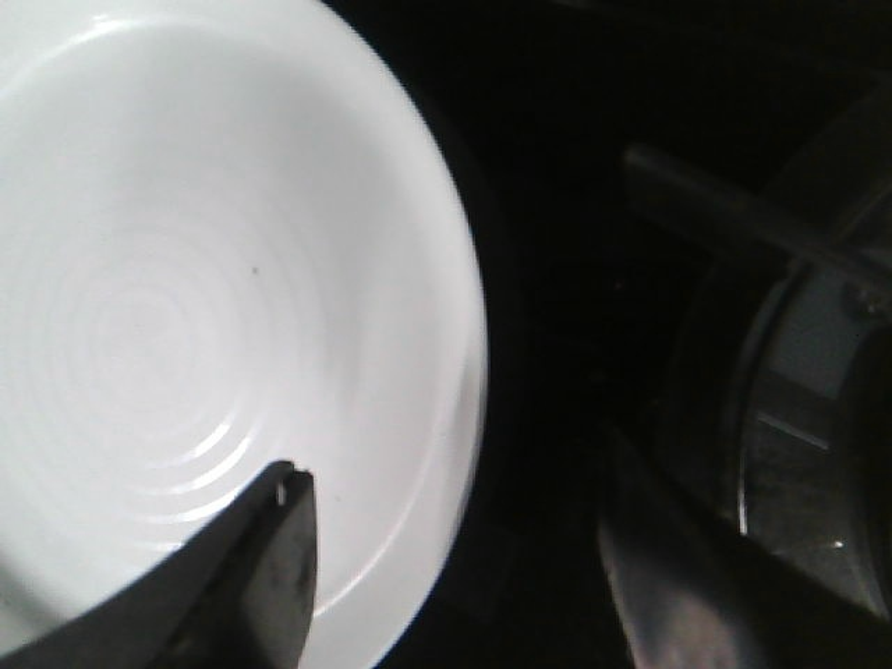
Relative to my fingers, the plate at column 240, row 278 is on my left.
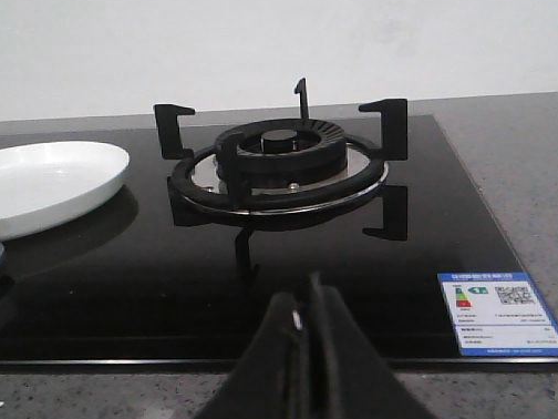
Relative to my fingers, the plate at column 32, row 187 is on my left.
